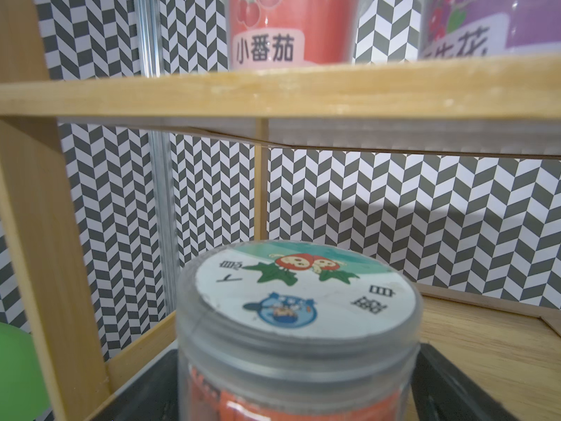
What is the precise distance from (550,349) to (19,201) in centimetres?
34.3

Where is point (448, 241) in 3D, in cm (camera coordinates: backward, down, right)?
(-38.3, 4.8, 27.9)

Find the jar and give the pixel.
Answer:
(297,302)

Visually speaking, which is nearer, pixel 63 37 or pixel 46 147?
pixel 46 147

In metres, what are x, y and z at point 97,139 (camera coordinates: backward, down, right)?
(-0.469, -0.127, -0.354)

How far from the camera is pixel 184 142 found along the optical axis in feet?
1.886

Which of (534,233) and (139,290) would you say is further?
(139,290)

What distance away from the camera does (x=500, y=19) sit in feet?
0.206

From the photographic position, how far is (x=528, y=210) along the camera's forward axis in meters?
0.336

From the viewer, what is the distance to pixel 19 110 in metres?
0.074

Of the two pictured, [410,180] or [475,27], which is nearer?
[475,27]

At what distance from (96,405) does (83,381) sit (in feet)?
0.062

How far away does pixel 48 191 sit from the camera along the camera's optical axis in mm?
95

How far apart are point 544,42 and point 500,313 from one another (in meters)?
0.259

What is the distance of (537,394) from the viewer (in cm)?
14.1

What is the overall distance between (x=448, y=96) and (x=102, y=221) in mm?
601

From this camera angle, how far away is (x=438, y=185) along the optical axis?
14.71 inches

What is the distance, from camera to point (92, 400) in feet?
0.386
